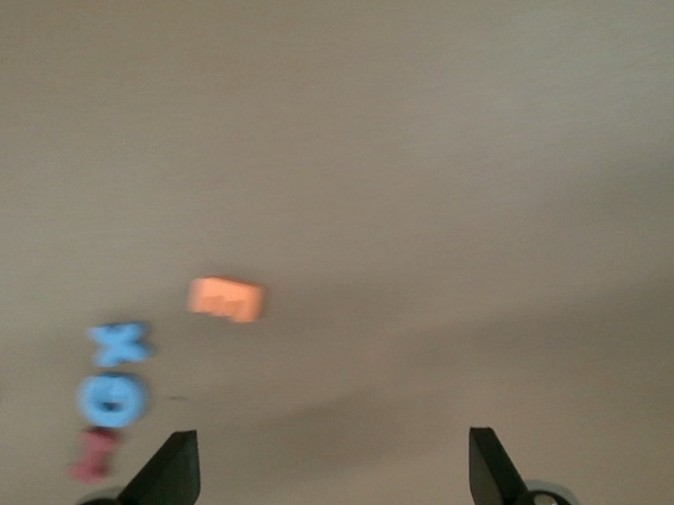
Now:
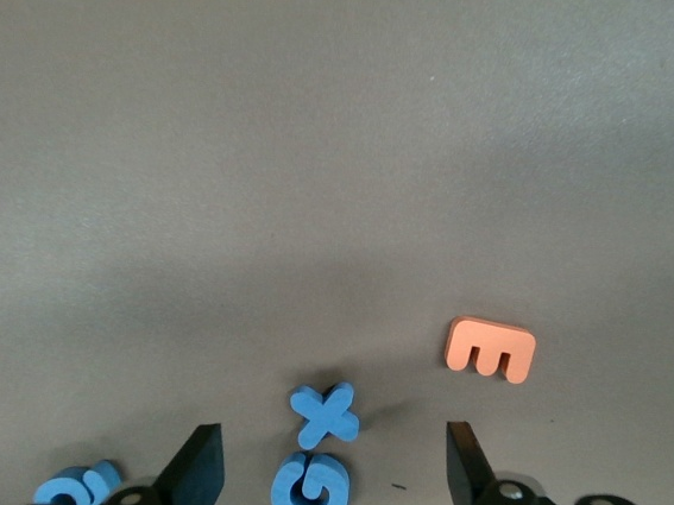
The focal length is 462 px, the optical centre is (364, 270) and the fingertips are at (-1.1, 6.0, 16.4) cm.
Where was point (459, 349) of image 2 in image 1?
[208, 297]
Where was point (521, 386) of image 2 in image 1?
[253, 323]
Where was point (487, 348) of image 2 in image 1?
[229, 297]
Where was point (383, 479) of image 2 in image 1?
[169, 391]
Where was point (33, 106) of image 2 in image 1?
out of view
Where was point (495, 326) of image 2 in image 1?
[232, 282]
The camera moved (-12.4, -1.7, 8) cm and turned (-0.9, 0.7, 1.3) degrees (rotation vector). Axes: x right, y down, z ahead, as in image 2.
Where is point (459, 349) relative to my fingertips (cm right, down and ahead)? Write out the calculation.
In image 1: (208, 297)
Lens distortion: small
Without the rotation = (208, 297) rotated by (0.9, -0.7, -1.3) degrees = (202, 293)
Shift in x = 202 - 459 = -257 px
Pixels from centre = 202 - 364 = -162 px
Depth = (focal length * move right - pixels from centre * move ahead) / shift = (462 * (-12.4) - (-162) * 8) / (-257) = (-5728.8 - (-1296)) / (-257) = -4432.8 / (-257) = 17.2 cm
Right of the camera = (x - centre x) * depth / focal length = (459 - 364) * 17.2 / 462 = 3.5 cm
Down from the camera = (y - centre y) * depth / focal length = (349 - 270) * 17.2 / 462 = 2.9 cm
From the fingertips = (right, down, depth) - fingertips = (3.5, 2.9, 17.2) - (-1.1, 6.0, 16.4) = (4.6, -3.1, 0.8) cm
Between the fingers? no
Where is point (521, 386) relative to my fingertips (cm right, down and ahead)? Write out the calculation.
In image 1: (253, 323)
Lens distortion: small
Without the rotation = (253, 323) rotated by (0.9, -0.7, -1.3) degrees = (248, 318)
Shift in x = 248 - 521 = -273 px
Pixels from centre = 248 - 364 = -116 px
Depth = (focal length * move right - pixels from centre * move ahead) / shift = (462 * (-12.4) - (-116) * 8) / (-273) = (-5728.8 - (-928)) / (-273) = -4800.8 / (-273) = 17.6 cm
Right of the camera = (x - centre x) * depth / focal length = (521 - 364) * 17.6 / 462 = 6.0 cm
Down from the camera = (y - centre y) * depth / focal length = (386 - 270) * 17.6 / 462 = 4.4 cm
From the fingertips = (right, down, depth) - fingertips = (6.0, 4.4, 17.6) - (-1.1, 6.0, 16.4) = (7.1, -1.6, 1.2) cm
Between the fingers? no
